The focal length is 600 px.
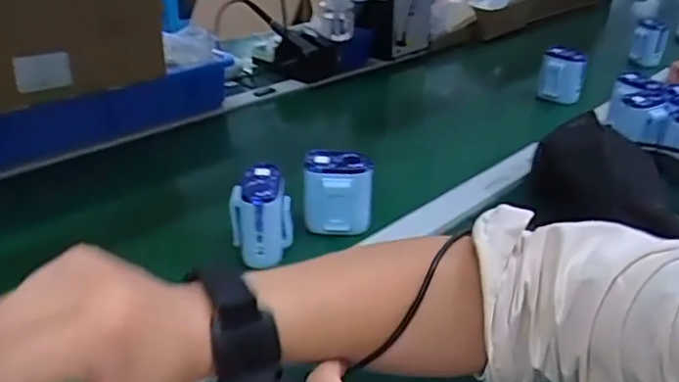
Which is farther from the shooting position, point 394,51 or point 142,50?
point 394,51

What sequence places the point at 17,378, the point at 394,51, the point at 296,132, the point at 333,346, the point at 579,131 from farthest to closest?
the point at 394,51 → the point at 296,132 → the point at 579,131 → the point at 333,346 → the point at 17,378

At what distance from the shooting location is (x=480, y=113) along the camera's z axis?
1.266 m

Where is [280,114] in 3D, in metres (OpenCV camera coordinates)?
(-0.101, -0.131, 1.019)

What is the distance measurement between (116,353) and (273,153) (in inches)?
28.19

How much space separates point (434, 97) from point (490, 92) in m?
0.177

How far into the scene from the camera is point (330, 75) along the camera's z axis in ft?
3.743

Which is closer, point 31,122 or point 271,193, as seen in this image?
point 271,193

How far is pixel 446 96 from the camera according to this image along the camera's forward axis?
125.8cm

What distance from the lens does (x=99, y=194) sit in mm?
775

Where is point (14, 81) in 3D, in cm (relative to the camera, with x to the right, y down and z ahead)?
(-37.3, -12.5, 68.2)

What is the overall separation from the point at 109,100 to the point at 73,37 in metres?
0.114

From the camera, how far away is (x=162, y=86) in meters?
0.836

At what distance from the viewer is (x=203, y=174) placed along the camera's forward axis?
883mm

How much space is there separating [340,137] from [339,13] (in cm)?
24.1

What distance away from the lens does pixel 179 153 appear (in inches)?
34.09

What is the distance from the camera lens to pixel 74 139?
78.7 cm

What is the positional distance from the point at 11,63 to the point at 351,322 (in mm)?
535

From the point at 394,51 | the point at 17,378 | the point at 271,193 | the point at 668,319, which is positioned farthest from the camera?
the point at 394,51

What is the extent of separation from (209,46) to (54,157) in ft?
0.939

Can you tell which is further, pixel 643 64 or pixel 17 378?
pixel 643 64

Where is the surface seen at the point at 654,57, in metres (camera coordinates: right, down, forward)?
(0.633, -0.269, 1.198)

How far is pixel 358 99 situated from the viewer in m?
1.109
